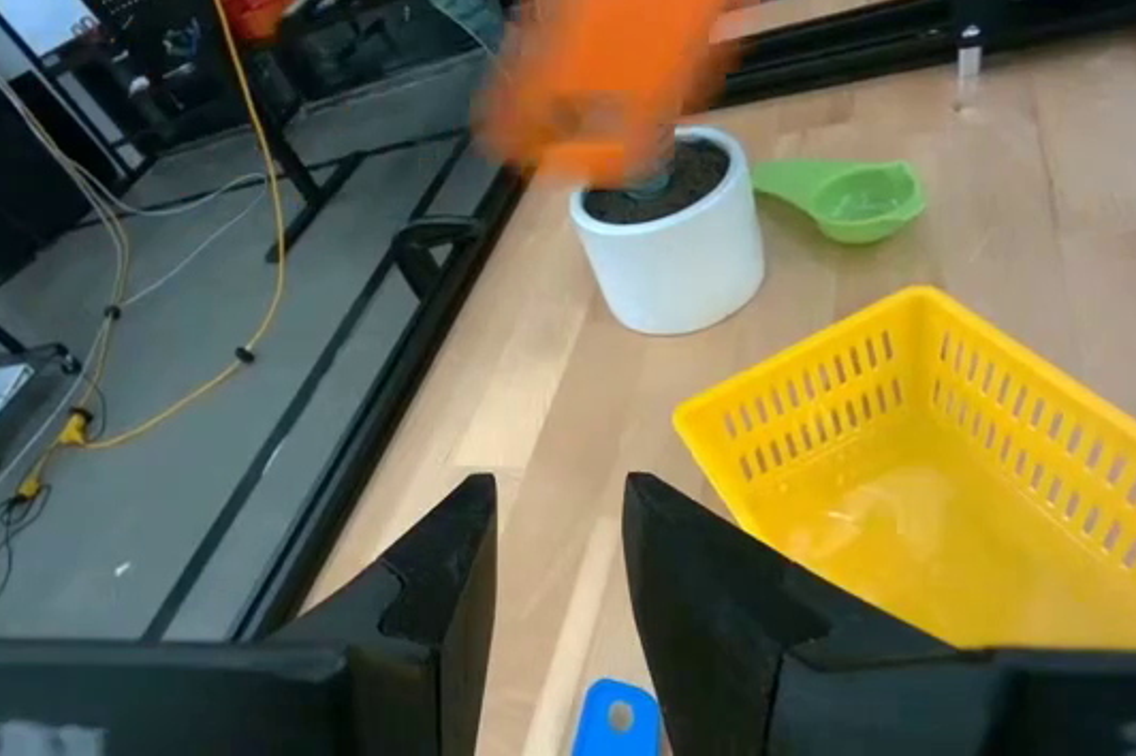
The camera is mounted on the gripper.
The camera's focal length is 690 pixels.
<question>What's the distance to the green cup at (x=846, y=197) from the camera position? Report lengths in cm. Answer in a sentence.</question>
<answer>Relative to the camera, the green cup at (x=846, y=197) sits at a depth of 38.6 cm.</answer>
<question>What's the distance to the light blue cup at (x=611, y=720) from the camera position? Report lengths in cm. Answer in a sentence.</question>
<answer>Relative to the camera, the light blue cup at (x=611, y=720) sits at a depth of 25.3 cm.</answer>
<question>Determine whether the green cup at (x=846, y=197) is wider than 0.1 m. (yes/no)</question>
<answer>No.</answer>
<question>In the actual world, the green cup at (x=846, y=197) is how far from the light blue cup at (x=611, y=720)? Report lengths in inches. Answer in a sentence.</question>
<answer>The straight-line distance between the green cup at (x=846, y=197) and the light blue cup at (x=611, y=720) is 12.0 in.</answer>
